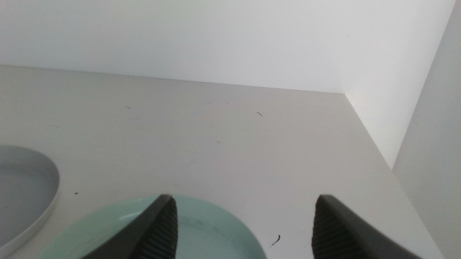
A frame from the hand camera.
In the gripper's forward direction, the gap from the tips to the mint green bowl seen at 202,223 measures 16.8 cm.
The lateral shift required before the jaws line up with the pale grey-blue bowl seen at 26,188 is 22.6 cm to the left.
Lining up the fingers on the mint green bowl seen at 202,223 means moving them 3.5 cm to the left and 12.8 cm down.
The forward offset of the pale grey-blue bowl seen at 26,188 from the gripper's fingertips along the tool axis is 20.6 cm.
